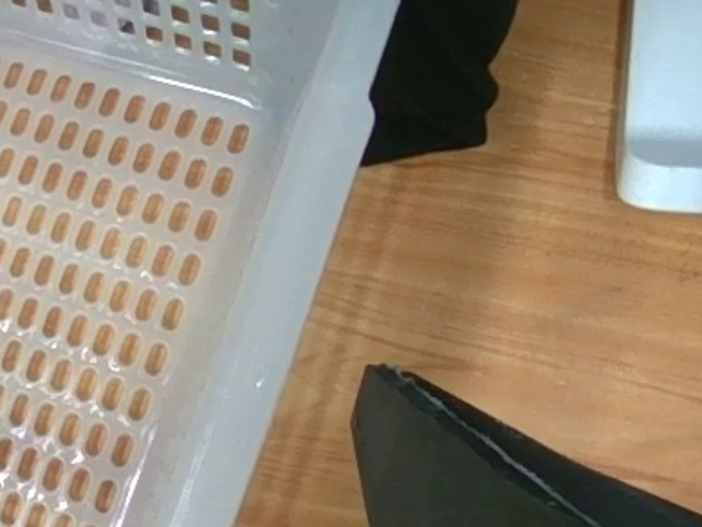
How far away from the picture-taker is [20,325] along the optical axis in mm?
390

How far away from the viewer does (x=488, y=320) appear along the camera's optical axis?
0.39 metres

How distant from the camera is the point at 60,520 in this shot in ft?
1.23

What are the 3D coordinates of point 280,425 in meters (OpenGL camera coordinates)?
(-0.024, -0.052, -0.382)

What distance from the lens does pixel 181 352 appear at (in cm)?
38.2

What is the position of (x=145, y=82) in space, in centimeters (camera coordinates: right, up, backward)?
(-7.2, 6.4, -40.6)

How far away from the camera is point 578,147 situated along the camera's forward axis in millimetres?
397

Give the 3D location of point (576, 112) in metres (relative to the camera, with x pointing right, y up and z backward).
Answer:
(0.067, 0.048, -0.400)

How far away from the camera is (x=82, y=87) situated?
16.02 inches

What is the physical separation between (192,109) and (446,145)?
84 mm

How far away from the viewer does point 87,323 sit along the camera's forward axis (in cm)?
38.6

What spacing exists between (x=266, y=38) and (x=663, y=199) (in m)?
0.12

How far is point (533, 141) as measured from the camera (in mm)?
399

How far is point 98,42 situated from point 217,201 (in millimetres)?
73

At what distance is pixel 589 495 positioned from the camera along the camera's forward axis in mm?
107
